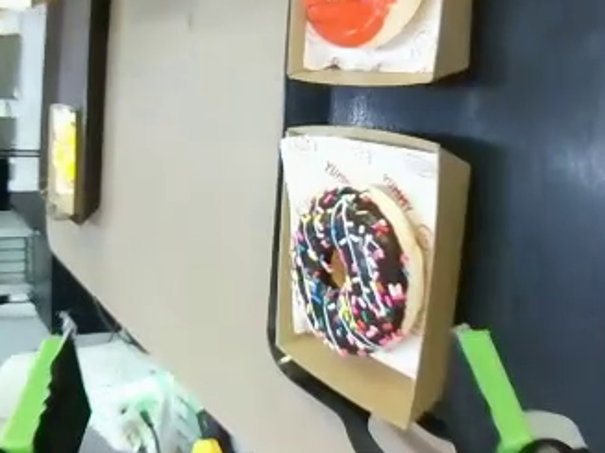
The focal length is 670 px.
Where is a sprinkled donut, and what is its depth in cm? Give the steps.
Location: (356, 267)
Opposite edges: (330, 190), (382, 346)
Size in pixels = √((382 − 330)² + (346 − 190)²) = 164 px
Actual size ≈ 8.9 cm
Distance from the camera = focal length × actual size ÷ size in pixels = 670 × 8.9 ÷ 164 = 36.4 cm
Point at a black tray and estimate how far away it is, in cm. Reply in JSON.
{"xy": [587, 115], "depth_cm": 26.6}
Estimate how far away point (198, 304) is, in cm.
61.6
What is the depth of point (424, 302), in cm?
32.3
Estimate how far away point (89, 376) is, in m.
1.02
